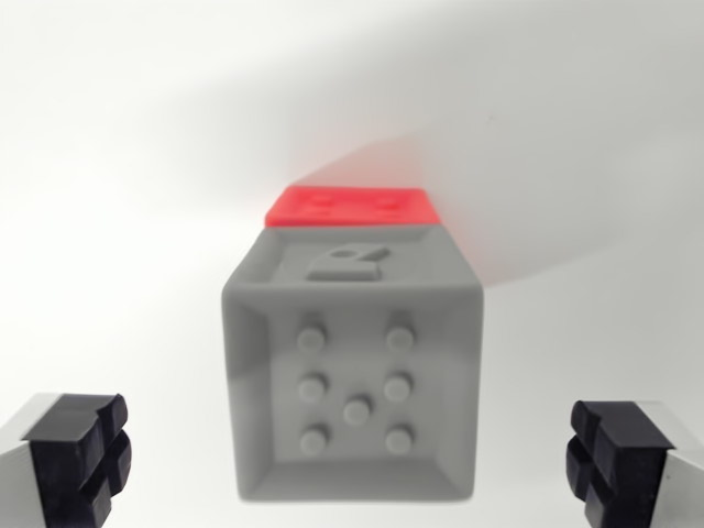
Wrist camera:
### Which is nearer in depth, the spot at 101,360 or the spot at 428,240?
The spot at 428,240 is closer to the camera.

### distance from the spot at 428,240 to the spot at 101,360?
Around 15.9 centimetres, point to point.

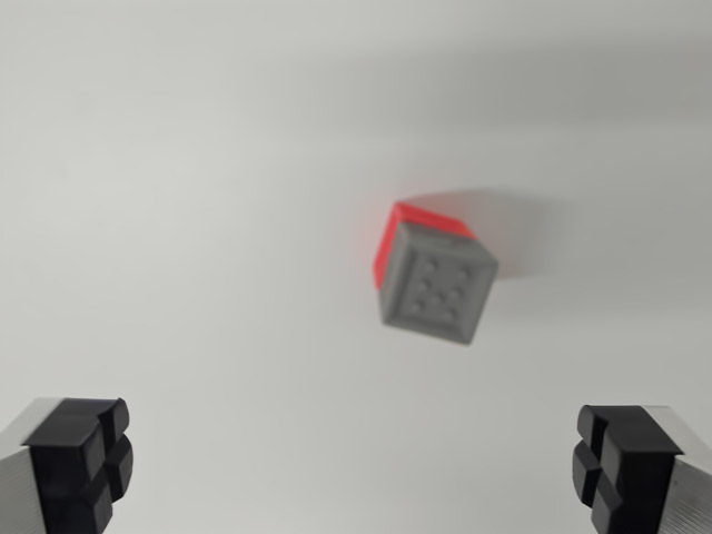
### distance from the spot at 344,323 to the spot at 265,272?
Around 7.3 centimetres, point to point.

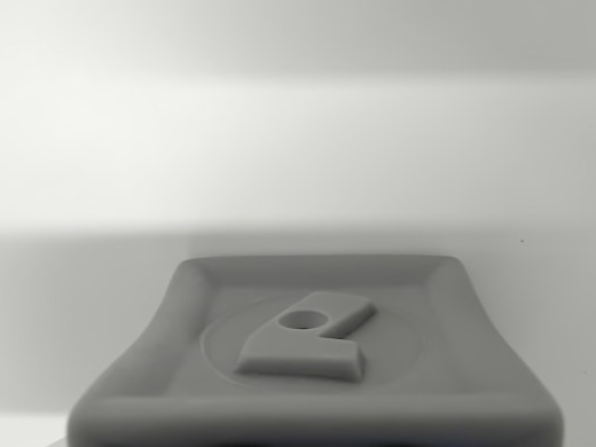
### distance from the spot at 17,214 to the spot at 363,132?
Around 6.8 centimetres, point to point.

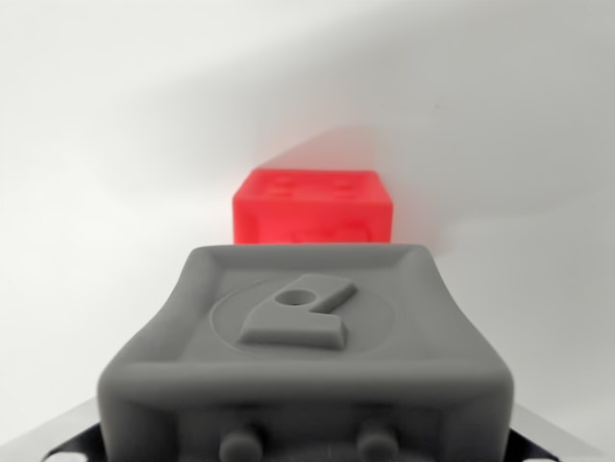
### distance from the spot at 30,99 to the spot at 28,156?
Around 2.4 centimetres, point to point.

